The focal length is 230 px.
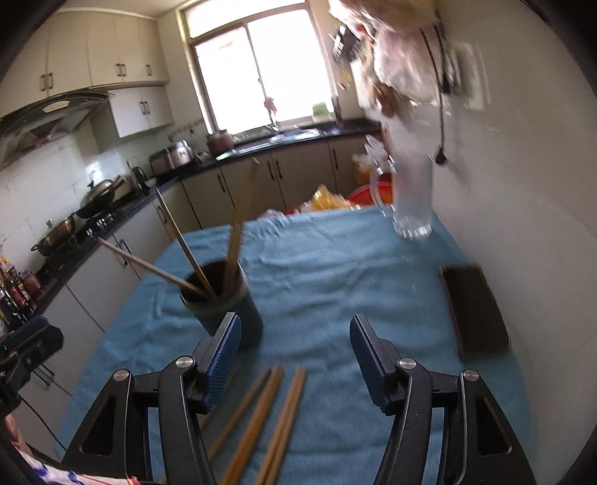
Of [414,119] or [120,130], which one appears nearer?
[414,119]

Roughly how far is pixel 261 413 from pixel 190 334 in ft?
0.59

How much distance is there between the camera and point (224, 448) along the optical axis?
173mm

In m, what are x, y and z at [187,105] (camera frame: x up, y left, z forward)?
(1.390, 0.973, 1.584)

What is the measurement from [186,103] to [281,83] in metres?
0.89

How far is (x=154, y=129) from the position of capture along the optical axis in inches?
59.35

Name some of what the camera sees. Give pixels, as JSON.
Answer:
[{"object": "glass mug", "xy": [410, 202]}]

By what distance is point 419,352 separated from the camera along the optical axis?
0.729 feet

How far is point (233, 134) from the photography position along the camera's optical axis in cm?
185.3

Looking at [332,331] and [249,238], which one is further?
[249,238]

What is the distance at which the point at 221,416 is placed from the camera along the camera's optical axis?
0.682ft

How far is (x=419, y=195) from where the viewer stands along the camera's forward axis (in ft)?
1.16

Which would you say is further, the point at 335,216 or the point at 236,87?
the point at 236,87

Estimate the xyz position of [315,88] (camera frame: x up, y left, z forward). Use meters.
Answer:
(1.412, -0.173, 1.529)

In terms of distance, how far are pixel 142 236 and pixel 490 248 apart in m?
1.52

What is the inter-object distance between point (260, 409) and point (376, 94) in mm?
1055

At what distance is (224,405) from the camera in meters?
0.22

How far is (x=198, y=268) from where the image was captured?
0.851 ft
